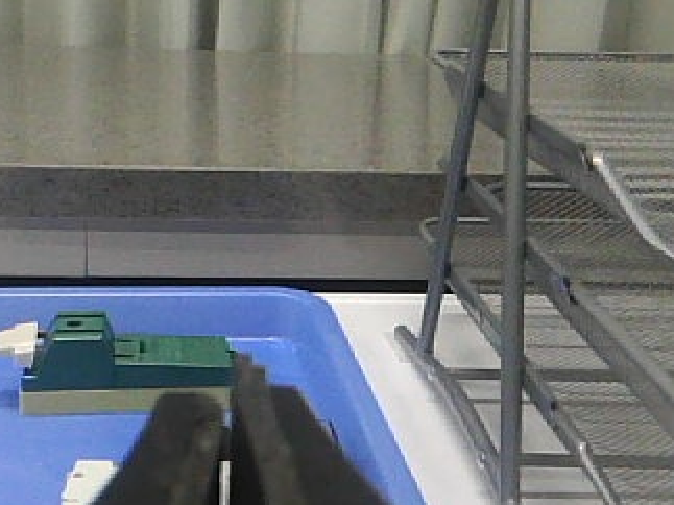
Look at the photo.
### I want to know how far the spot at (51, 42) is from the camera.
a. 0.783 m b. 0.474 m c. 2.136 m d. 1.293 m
d

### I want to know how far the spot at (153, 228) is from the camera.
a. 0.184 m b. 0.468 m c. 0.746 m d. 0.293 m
c

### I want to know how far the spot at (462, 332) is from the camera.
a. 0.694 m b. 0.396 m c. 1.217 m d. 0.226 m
a

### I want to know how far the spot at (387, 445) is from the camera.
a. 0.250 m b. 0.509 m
b

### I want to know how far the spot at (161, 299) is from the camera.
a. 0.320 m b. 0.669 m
b

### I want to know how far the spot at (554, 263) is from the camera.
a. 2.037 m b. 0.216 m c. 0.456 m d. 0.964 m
c

